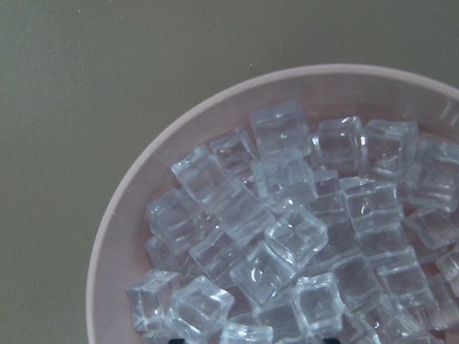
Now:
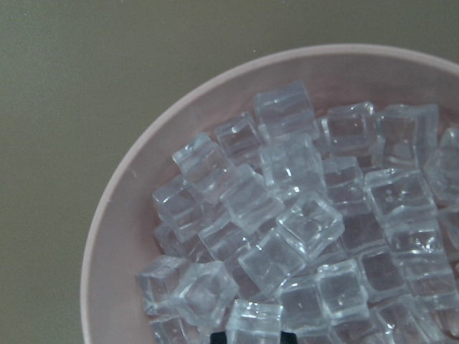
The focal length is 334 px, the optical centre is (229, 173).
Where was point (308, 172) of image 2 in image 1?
[299, 185]
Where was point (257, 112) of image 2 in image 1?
[253, 127]
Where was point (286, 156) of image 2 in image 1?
[278, 171]
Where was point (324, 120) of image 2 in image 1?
[316, 137]
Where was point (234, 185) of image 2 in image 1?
[229, 198]
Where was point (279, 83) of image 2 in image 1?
[273, 101]
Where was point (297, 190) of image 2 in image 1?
[291, 203]
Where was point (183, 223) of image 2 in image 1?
[177, 236]
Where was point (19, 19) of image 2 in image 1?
[23, 35]
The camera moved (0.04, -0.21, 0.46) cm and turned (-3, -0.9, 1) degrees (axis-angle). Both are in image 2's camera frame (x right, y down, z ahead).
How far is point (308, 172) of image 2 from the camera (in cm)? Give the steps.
In image 1: (299, 185)
Lens distortion: small
Without the rotation = (299, 185) rotated by (3, 0.9, -1) degrees = (305, 166)
Parallax in y = 166 − 172 = -6 px, too small to triangulate
Estimated depth ≈ 15.1 cm
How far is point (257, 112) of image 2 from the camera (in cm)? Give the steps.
In image 1: (253, 127)
Lens distortion: small
Without the rotation = (253, 127) rotated by (3, 0.9, -1) degrees = (258, 109)
Parallax in y = 109 − 112 = -3 px, too small to triangulate
Estimated depth ≈ 14.7 cm
